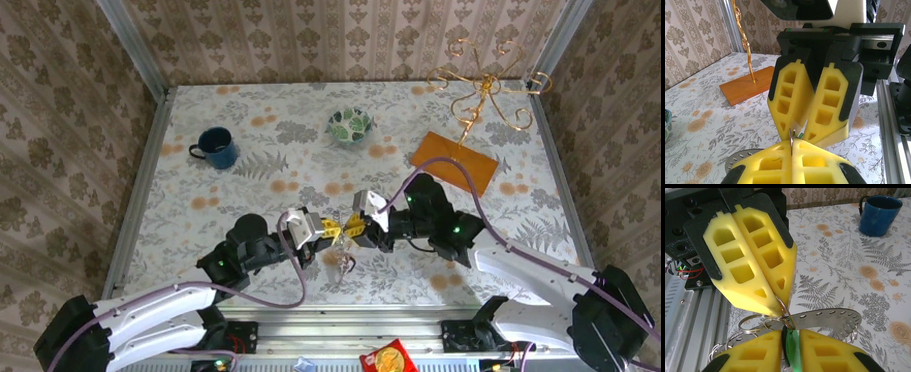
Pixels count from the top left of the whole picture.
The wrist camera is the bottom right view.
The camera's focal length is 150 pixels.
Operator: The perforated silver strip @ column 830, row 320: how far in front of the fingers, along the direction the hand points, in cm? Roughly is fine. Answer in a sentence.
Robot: The axial distance from the jaws to the perforated silver strip @ column 830, row 320 is 3cm.
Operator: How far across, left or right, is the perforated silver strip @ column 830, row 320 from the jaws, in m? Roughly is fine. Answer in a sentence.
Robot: Compared with the fingertips, the perforated silver strip @ column 830, row 320 sits off to the side by 0.03m right.
